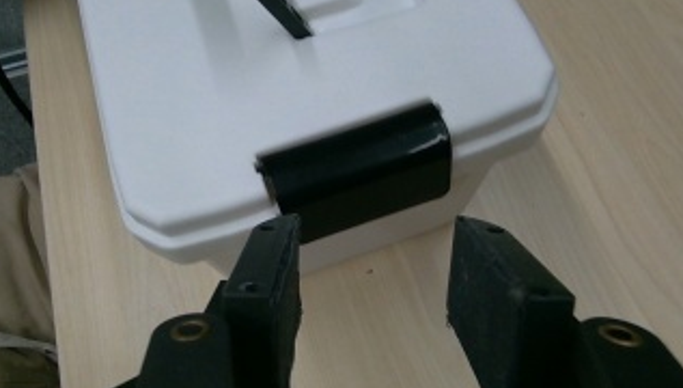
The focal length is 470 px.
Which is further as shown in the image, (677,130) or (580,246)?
(677,130)

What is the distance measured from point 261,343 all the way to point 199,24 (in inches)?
6.32

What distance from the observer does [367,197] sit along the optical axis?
17.5 centimetres

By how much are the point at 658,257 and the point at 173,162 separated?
0.30 m

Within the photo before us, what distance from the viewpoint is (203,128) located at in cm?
17.5

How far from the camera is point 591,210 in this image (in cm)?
31.7

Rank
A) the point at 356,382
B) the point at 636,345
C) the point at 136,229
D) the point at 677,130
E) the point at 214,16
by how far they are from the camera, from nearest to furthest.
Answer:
the point at 636,345, the point at 136,229, the point at 214,16, the point at 356,382, the point at 677,130

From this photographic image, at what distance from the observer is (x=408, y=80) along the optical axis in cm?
18.1

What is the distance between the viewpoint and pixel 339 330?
28.7cm

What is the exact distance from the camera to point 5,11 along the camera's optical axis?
1250 mm

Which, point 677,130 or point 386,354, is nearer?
point 386,354

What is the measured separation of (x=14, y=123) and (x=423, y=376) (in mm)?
1259

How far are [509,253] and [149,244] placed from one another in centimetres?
13.5

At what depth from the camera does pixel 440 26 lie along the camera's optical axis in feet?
0.63

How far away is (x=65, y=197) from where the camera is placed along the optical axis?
1.069ft

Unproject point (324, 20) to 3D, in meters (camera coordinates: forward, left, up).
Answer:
(0.200, 0.007, 0.072)

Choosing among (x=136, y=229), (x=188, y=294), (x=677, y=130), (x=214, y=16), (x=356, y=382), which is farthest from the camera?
(x=677, y=130)

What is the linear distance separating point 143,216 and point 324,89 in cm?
8.1

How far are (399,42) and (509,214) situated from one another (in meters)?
0.17

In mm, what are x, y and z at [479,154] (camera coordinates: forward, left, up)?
(187, -54, 16)

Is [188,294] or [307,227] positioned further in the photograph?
[188,294]

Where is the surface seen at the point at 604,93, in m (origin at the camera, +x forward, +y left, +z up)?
(0.353, -0.193, 0.073)

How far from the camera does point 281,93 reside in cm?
18.0
